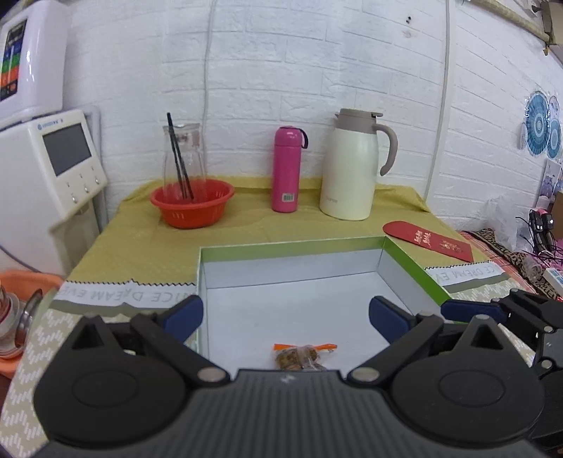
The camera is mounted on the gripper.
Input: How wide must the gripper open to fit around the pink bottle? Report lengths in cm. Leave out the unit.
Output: 6.1
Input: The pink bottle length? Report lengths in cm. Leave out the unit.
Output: 20.2
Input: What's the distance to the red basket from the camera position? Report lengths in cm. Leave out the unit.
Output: 48.0
